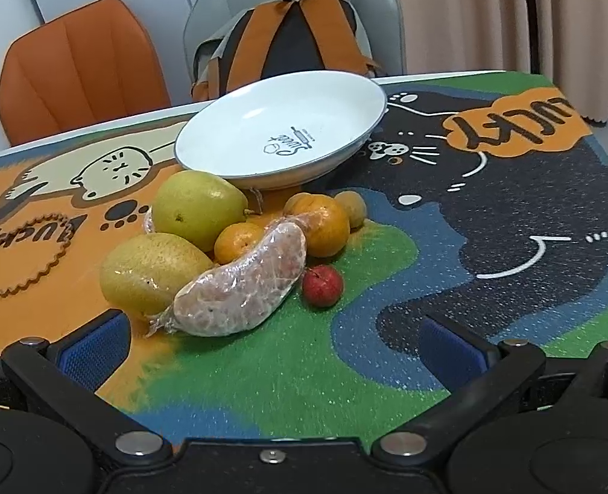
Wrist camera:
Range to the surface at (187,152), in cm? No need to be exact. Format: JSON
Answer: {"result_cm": 41}
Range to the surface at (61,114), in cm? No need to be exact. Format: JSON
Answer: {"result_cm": 109}
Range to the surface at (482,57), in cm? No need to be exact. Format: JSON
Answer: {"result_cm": 147}
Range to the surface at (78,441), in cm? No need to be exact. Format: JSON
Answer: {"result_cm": 5}
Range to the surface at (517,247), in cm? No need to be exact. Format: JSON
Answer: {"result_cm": 29}
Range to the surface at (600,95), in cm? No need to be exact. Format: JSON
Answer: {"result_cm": 145}
